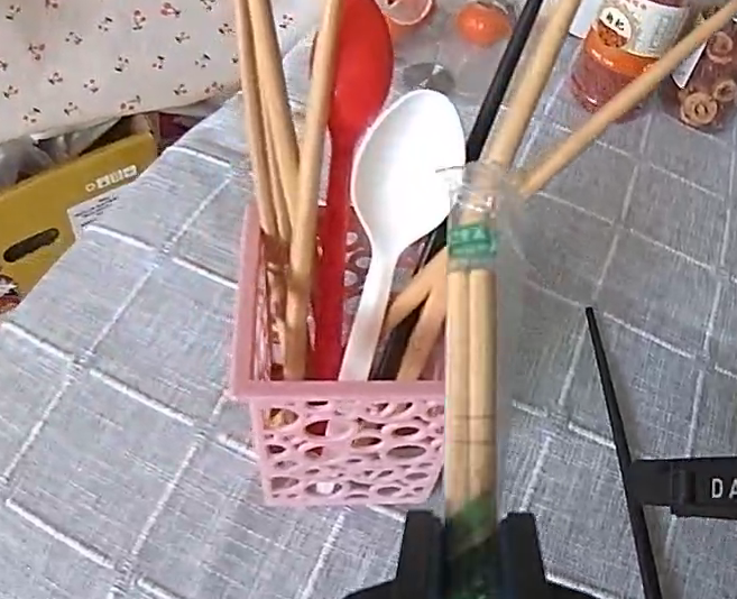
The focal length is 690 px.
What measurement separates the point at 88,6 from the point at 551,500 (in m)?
0.515

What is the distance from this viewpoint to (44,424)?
0.283m

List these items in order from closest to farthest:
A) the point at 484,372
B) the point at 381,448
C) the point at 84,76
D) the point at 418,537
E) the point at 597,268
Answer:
the point at 418,537
the point at 484,372
the point at 381,448
the point at 597,268
the point at 84,76

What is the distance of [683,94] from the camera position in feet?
1.533

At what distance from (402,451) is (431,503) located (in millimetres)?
54

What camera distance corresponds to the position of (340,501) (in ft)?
0.897

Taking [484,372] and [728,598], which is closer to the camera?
[484,372]

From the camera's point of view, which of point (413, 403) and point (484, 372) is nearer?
point (484, 372)

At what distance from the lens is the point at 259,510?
272mm

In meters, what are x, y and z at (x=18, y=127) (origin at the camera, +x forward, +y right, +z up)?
(0.513, -0.295, 0.147)

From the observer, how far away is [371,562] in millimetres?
262

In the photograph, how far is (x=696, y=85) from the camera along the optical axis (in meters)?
0.456

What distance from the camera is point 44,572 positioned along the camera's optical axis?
0.244 m

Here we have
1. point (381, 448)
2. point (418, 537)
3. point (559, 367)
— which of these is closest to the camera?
point (418, 537)

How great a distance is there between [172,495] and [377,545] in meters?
0.088

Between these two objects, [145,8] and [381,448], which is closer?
[381,448]

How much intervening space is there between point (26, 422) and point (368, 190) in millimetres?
187

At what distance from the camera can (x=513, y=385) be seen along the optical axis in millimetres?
319

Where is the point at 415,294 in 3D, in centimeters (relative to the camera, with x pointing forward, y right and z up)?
(23.2, 1.6, 0.2)

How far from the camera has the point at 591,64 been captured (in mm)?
440

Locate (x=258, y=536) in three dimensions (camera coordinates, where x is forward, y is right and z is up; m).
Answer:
(0.266, -0.046, -0.094)

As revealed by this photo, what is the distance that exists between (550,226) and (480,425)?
27.8 centimetres

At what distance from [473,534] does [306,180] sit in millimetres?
135
